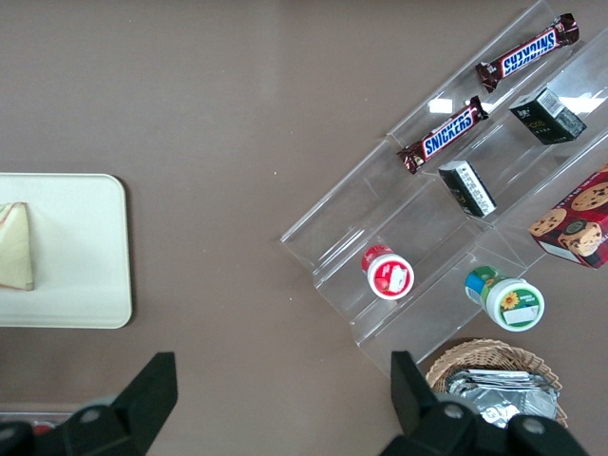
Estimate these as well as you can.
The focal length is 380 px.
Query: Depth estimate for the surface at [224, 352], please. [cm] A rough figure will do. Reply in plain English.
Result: The surface at [224, 352] is at a depth of 63 cm.
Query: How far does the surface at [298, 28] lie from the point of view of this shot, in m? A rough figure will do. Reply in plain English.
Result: The distance between the lens and the surface at [298, 28] is 0.55 m.
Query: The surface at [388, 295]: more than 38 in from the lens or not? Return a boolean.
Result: false
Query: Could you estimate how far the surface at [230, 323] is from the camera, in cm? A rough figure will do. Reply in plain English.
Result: Along the camera's viewing axis, the surface at [230, 323] is 62 cm out.
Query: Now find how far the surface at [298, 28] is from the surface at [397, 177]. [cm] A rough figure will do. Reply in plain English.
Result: The straight-line distance between the surface at [397, 177] and the surface at [298, 28] is 26 cm.
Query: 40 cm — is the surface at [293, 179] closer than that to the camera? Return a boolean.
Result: false
